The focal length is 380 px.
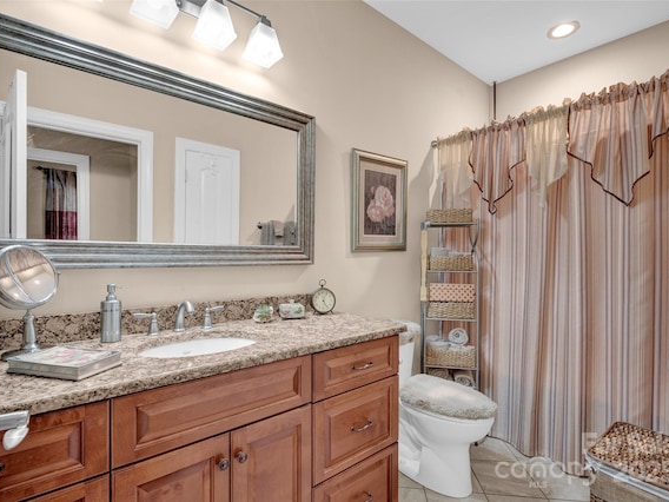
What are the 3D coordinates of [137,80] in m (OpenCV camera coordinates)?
(-0.74, -0.64, 1.40)

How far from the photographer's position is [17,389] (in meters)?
0.82

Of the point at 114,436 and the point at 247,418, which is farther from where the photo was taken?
the point at 247,418

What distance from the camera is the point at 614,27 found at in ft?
7.89

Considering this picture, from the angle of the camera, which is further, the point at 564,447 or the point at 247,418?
the point at 564,447

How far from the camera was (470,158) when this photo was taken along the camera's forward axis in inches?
98.9

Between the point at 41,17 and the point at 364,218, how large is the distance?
63.7 inches

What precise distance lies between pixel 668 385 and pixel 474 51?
2.31 m

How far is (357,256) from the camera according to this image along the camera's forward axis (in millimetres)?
2201

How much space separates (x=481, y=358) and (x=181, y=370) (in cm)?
215

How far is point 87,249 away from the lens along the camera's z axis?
4.19ft

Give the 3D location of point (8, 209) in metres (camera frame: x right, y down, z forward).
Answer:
(-1.01, -0.13, 1.15)

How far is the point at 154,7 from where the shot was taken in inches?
54.4

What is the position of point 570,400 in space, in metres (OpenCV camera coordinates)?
(1.34, 0.85, 2.18)

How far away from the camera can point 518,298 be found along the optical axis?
2382 millimetres

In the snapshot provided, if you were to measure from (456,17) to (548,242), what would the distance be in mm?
1466

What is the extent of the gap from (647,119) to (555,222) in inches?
25.4

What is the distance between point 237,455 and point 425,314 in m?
1.71

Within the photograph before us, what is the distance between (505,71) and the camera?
2.95m

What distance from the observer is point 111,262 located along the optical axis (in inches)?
52.0

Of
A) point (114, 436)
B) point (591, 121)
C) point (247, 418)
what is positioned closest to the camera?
point (114, 436)

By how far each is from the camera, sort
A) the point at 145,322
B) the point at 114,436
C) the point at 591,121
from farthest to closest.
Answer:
the point at 591,121
the point at 145,322
the point at 114,436

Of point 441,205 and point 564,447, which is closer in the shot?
point 564,447
